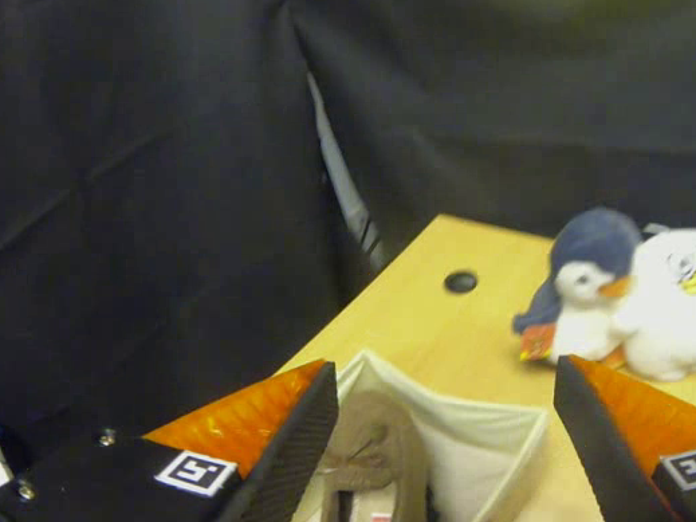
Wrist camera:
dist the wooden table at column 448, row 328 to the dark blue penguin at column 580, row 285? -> 26.2 centimeters
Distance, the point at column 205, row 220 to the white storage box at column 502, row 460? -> 73.6 centimeters
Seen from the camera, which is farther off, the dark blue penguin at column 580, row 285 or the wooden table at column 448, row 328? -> The wooden table
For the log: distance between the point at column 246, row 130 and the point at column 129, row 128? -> 25.3 centimeters
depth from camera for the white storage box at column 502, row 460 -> 38.4 centimeters
